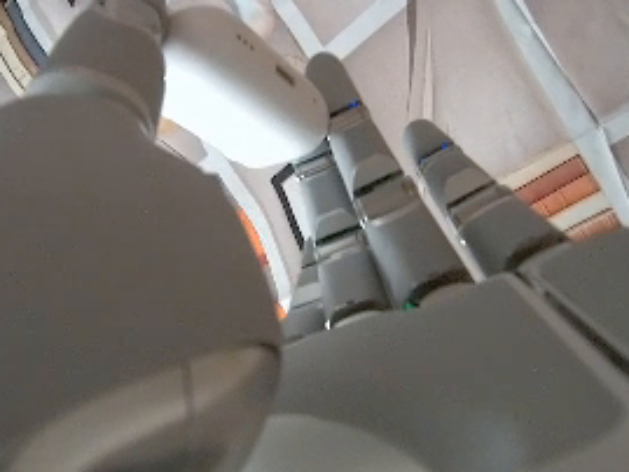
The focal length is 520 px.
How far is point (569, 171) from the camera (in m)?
0.381
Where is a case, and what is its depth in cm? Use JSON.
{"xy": [237, 80], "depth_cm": 13.2}
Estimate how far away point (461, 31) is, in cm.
40.5
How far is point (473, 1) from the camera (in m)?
0.396
